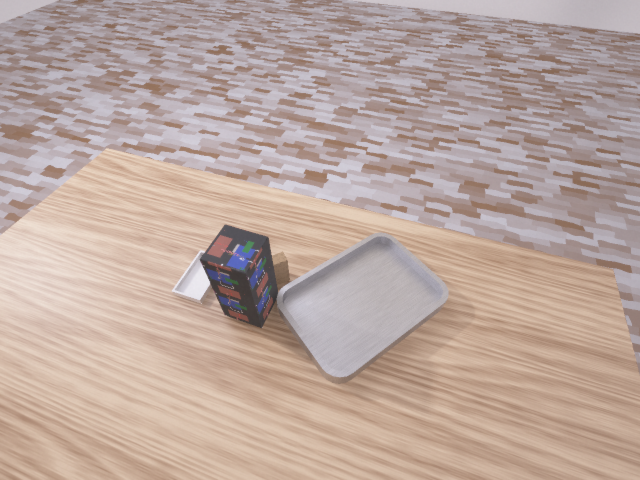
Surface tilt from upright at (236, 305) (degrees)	0
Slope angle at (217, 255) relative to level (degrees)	0
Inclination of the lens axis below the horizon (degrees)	51
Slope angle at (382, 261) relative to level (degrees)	0
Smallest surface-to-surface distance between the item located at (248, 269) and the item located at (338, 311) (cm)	0.6
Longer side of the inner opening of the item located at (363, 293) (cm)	20.3
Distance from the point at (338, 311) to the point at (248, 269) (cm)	16.8
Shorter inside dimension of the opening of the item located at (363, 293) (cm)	13.8
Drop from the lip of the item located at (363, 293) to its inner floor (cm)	1.8
